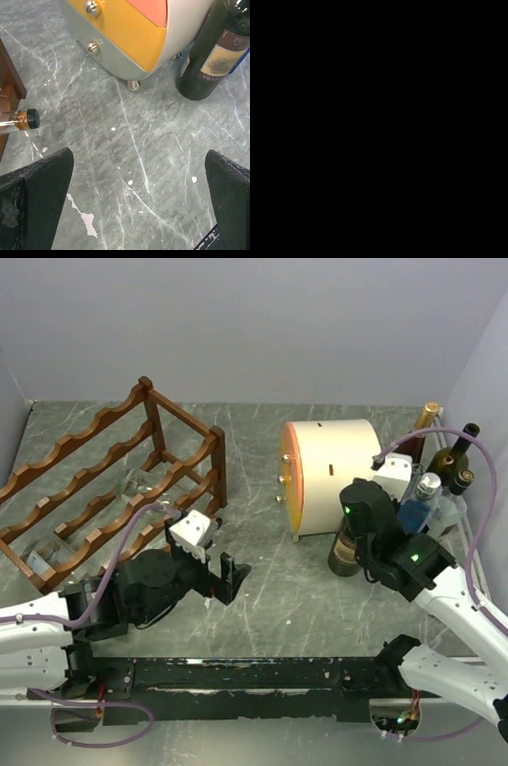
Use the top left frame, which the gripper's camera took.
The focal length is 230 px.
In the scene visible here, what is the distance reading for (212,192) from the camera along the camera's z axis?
0.425 ft

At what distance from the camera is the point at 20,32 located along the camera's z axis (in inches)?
18.03

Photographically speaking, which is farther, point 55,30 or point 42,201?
point 55,30

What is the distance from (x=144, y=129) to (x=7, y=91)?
0.221 metres

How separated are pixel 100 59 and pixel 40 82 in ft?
0.373

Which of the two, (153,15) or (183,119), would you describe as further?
(183,119)

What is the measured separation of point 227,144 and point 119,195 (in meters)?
0.217

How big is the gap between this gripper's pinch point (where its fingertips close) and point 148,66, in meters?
0.200

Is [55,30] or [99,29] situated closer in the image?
[99,29]

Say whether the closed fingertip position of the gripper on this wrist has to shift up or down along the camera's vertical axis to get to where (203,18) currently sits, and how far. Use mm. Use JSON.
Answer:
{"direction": "up", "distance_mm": 172}

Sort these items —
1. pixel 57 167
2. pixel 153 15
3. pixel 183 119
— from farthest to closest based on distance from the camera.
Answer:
pixel 183 119 → pixel 153 15 → pixel 57 167

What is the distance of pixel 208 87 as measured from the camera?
383 millimetres

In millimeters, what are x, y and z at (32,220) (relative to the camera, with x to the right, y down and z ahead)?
(-40, 41, 101)

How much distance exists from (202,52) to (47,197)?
0.985 feet

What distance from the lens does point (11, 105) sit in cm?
36.2

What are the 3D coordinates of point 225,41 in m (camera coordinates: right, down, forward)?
(0.136, -0.113, 0.292)

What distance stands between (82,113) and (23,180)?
305 millimetres

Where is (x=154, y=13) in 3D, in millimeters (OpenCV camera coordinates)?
(34, -126, 252)

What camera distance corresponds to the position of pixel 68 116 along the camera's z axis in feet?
1.282

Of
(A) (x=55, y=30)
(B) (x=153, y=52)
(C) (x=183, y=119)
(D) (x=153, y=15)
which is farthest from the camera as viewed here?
(A) (x=55, y=30)

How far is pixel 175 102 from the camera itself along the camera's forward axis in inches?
16.79

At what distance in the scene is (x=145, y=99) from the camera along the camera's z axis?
42.2 cm

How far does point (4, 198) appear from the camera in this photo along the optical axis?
8.2cm

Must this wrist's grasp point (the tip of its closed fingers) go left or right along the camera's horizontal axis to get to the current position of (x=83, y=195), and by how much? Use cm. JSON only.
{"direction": "left", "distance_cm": 6.9}

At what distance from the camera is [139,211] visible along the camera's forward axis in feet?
1.097

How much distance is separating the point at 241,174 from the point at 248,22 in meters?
0.250

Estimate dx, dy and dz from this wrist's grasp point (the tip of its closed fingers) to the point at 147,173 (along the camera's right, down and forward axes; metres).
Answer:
(0.027, 0.059, 0.212)
